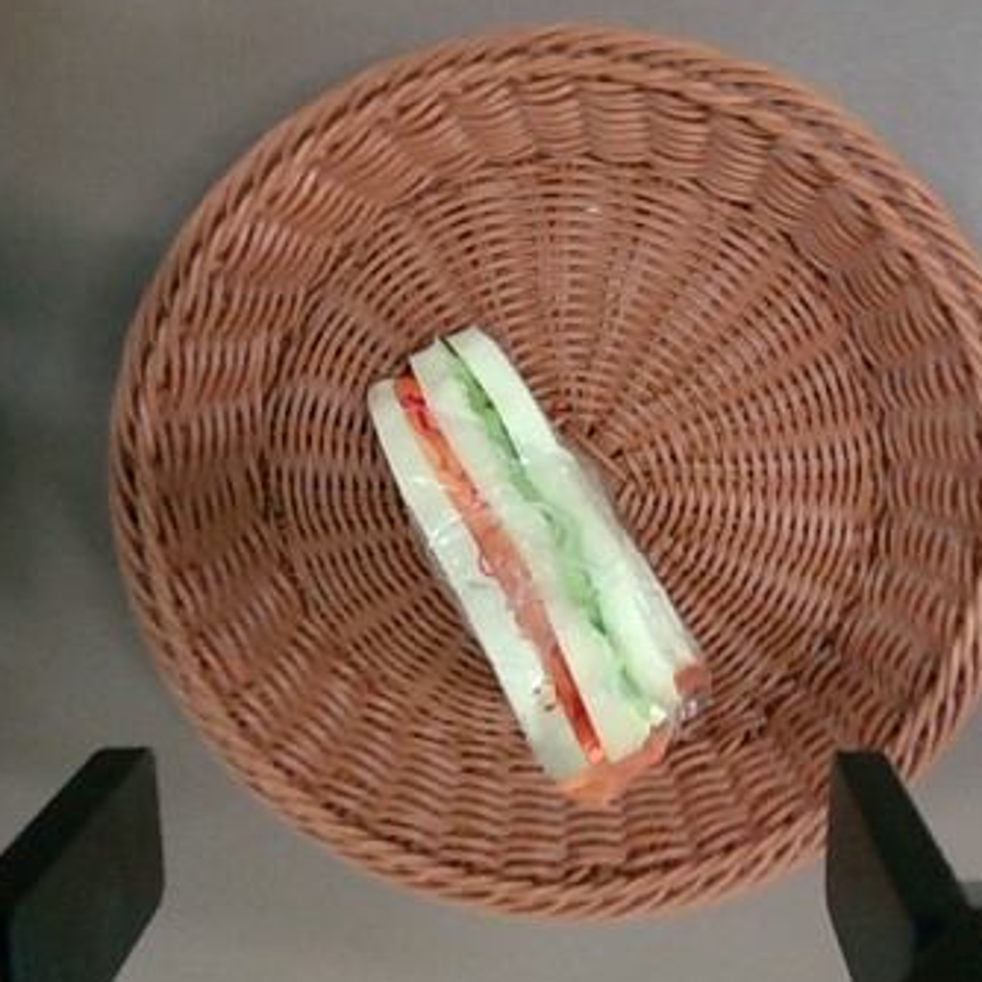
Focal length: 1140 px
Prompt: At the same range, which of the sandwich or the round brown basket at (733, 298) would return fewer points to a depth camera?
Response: the sandwich

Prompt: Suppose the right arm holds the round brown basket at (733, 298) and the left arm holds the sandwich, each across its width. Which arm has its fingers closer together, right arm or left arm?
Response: left arm

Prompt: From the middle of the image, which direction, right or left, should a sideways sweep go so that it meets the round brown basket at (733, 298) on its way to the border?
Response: right

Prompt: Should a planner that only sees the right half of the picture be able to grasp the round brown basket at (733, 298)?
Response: yes

